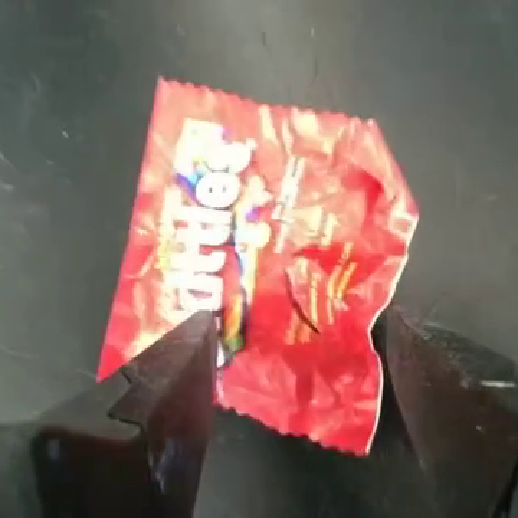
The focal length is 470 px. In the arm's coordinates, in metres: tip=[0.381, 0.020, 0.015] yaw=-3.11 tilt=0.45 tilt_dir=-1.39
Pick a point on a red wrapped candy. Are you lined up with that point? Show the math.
Red wrapped candy: pixel (265, 259)
Spot straight below the gripper: (299, 333)
Gap right in the image ≈ -0.008 m
Gap up in the image ≈ 0.018 m
Image right, in the arm's axes = (cos(yaw), sin(yaw)) = (cos(-3.11), sin(-3.11)) = (-1.000, -0.032)
Image up, in the arm's axes = (-sin(yaw), cos(yaw)) = (0.032, -1.000)
Move = gap right * image right + gap up * image up = -0.008 * (-1.000, -0.032) + 0.018 * (0.032, -1.000) = (0.009, -0.018) m
Target = tip + move = (0.381, 0.020) + (0.009, -0.018) = (0.390, 0.002) m
Length of the move = sqrt(0.009^2 + (-0.018)^2) = 0.02012 m
Lined up (within 0.02 m)? 0.02012 >= 0.02, so no
